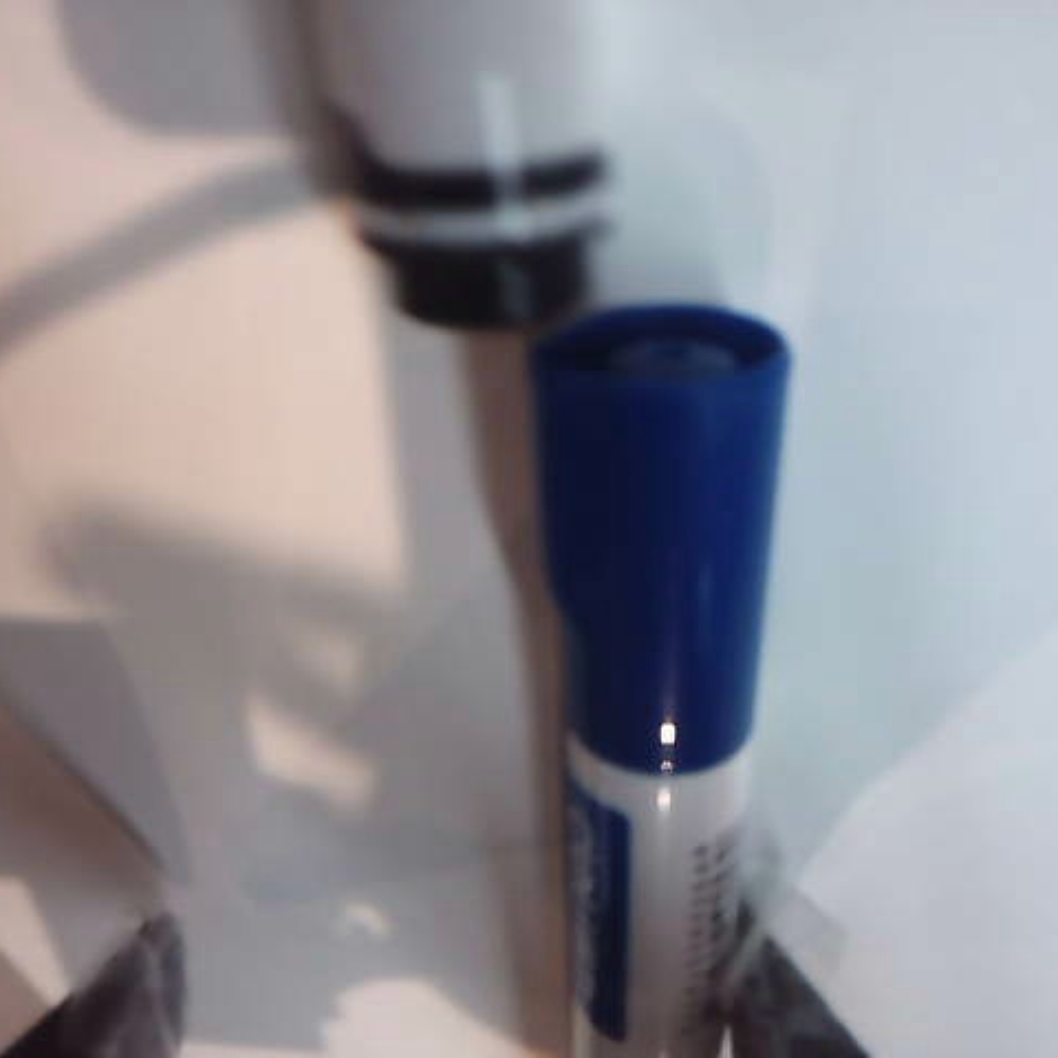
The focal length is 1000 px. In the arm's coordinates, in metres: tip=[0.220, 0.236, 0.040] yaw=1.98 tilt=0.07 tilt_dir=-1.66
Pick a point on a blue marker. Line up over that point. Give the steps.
Blue marker: at (666, 662)
Going straight down, the gripper lands at: (473, 839)
Offset right in the image ≈ 0.017 m
Offset up in the image ≈ 0.036 m
Image right, in the arm's axes = (cos(yaw), sin(yaw)) = (cos(1.98), sin(1.98)) = (-0.398, 0.917)
Image up, in the arm's axes = (-sin(yaw), cos(yaw)) = (-0.917, -0.398)
Move = offset right × image right + offset up × image up = 0.017 × (-0.398, 0.917) + 0.036 × (-0.917, -0.398) = (-0.040, 0.001) m
Goal = tip + move = (0.220, 0.236) + (-0.040, 0.001) = (0.180, 0.237) m
Length of the move = √((-0.040)² + 0.001²) = 0.040 m
Lined up already (within 0.02 m)? 0.040 ≥ 0.02, so no
